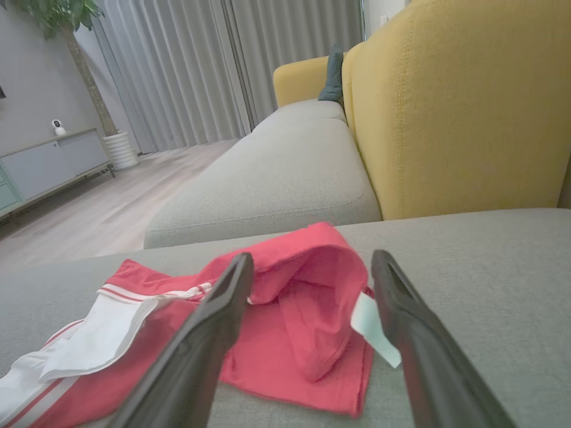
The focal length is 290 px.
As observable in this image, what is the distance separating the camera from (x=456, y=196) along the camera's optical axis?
49.8 centimetres

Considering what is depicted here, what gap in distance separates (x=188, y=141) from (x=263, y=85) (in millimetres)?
1230

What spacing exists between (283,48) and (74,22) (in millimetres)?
2010

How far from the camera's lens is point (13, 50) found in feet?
8.742

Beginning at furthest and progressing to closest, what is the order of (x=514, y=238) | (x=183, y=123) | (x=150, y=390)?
(x=183, y=123)
(x=514, y=238)
(x=150, y=390)

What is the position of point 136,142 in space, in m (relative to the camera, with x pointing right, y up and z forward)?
(-1.967, 0.942, 4.111)

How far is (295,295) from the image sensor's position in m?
0.269

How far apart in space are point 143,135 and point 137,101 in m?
0.412

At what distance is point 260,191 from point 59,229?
190.2cm

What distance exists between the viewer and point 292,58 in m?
3.458

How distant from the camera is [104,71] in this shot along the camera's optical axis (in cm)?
368.1

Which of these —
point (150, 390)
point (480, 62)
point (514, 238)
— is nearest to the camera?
point (150, 390)

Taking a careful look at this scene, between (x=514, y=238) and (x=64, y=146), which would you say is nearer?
(x=514, y=238)

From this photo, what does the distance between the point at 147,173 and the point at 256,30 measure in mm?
1978

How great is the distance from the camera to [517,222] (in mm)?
366

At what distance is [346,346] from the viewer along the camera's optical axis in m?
0.226

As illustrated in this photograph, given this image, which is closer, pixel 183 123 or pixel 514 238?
pixel 514 238

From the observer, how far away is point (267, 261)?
0.247 meters

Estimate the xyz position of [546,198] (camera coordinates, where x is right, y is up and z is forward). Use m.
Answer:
(0.465, 0.029, 0.483)

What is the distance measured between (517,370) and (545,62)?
1.474 feet

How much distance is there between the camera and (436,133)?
0.465m

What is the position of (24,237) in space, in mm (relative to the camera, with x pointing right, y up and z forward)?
(-1690, -154, 1972)

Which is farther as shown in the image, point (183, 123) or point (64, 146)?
point (183, 123)
